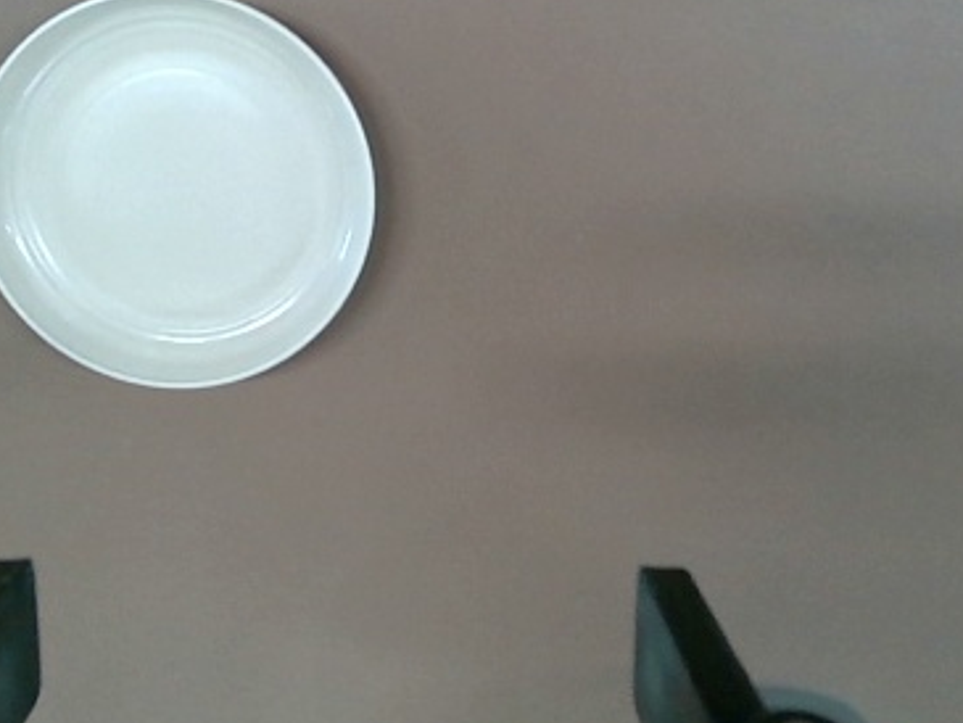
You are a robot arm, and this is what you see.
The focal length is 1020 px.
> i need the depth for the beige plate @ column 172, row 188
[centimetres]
I'd say 51.4 cm.
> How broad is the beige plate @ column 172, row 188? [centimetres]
I'd put it at 19.9 cm.
